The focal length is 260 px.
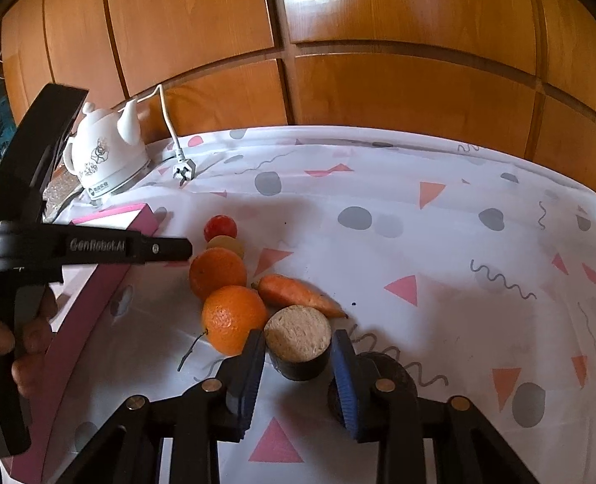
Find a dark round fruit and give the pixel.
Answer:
[387, 371]

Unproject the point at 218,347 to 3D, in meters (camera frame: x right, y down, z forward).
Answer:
(-0.044, 0.057, 0.128)

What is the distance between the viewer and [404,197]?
0.227 metres

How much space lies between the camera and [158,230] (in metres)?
0.244

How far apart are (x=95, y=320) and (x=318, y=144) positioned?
34.0 cm

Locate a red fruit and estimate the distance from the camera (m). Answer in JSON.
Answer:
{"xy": [220, 226], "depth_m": 0.211}

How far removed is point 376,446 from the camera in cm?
9.1

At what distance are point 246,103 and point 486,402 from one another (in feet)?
1.554

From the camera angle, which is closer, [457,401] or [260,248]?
[457,401]

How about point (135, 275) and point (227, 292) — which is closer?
point (227, 292)

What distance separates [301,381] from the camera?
12.4cm

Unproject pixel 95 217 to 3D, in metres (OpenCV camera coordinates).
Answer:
(-0.266, -0.040, 0.261)

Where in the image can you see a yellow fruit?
[230,244]

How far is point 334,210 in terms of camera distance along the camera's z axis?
0.780ft

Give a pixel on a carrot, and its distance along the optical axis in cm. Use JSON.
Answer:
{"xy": [299, 296], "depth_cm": 15.5}

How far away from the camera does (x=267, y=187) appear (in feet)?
0.882

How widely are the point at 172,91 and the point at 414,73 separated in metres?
0.419

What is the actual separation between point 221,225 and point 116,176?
1.052 ft

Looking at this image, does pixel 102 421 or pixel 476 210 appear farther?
pixel 476 210

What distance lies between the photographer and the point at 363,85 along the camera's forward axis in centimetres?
31.1

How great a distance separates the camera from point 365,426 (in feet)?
0.194
